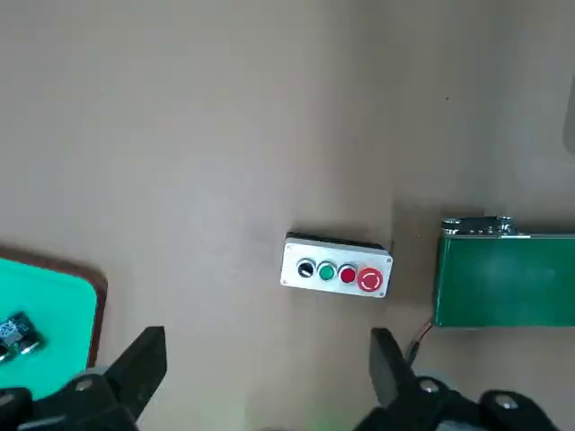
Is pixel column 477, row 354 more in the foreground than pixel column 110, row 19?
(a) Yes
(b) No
b
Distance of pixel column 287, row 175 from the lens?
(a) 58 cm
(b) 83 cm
a
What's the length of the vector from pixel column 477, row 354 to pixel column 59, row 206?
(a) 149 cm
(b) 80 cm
b
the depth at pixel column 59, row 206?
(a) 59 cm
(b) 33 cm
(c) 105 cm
a
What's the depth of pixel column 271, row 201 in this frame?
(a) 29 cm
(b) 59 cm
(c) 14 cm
b
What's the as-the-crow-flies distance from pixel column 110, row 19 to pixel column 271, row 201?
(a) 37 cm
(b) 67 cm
a
